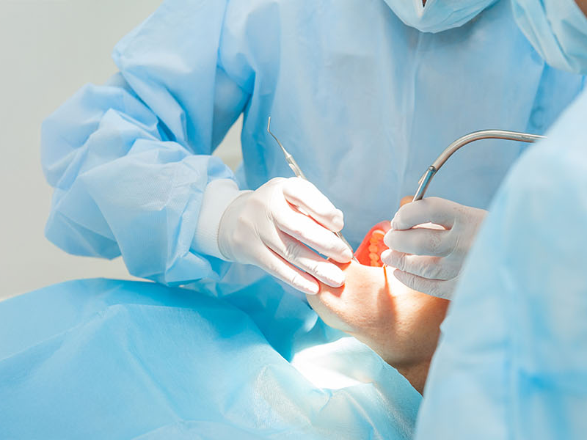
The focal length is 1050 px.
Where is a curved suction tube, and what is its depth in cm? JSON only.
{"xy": [464, 144], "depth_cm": 90.3}
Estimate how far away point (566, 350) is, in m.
0.504
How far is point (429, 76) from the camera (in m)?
1.068
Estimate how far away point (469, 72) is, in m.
1.062
